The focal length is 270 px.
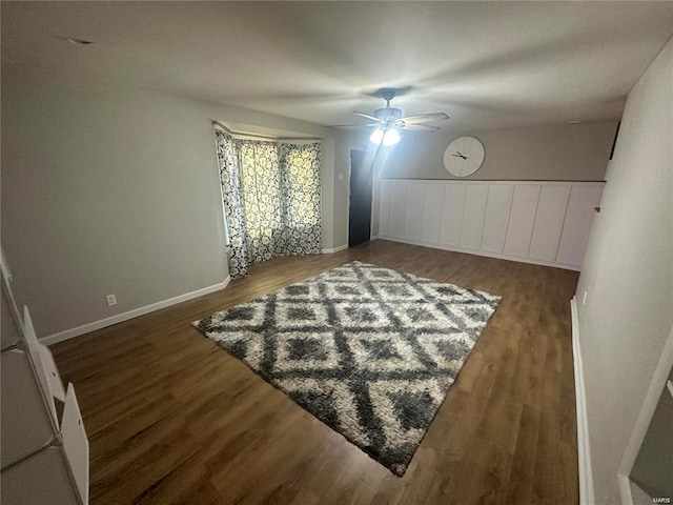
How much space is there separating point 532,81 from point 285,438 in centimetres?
319

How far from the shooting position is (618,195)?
6.65 feet

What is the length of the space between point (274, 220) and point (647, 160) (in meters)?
4.30

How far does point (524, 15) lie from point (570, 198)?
13.1 feet

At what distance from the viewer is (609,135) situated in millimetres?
3896

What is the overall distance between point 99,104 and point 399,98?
2.71m

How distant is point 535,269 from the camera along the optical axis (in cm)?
438

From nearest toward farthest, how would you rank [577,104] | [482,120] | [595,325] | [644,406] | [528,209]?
1. [644,406]
2. [595,325]
3. [577,104]
4. [482,120]
5. [528,209]

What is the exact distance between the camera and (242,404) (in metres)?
1.79

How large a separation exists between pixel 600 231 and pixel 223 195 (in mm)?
4071

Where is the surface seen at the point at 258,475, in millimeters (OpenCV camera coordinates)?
(-396, 1124, 1373)

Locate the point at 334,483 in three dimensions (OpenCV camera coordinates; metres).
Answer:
(-0.01, 1.13, 1.33)

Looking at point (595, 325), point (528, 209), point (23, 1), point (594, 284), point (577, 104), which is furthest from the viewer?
point (528, 209)

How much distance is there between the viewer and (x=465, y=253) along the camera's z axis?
5.26m

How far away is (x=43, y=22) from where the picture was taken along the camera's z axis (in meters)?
1.41

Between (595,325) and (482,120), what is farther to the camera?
(482,120)

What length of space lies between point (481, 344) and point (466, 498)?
140 cm

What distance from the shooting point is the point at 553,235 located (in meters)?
4.41

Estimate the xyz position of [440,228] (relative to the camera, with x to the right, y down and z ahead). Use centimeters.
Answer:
(209, -48, 547)

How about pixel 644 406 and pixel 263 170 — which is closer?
pixel 644 406

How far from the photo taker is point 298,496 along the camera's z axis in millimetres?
1280

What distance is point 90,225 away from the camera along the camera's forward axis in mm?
2438

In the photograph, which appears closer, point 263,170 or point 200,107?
point 200,107
